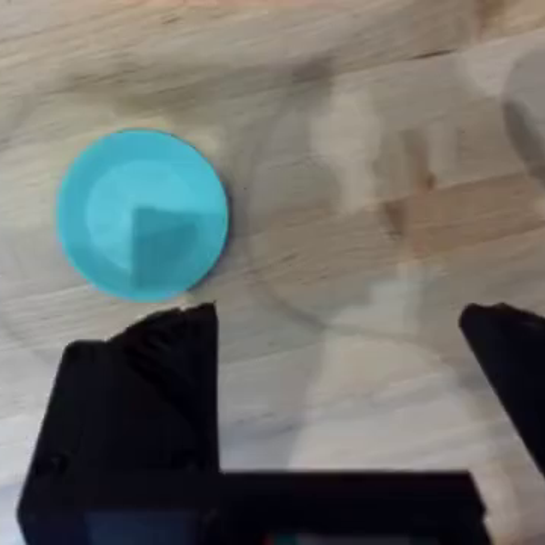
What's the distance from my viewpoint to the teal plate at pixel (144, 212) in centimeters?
roughly 37.3 centimetres
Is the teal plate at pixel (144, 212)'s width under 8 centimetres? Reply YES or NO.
NO
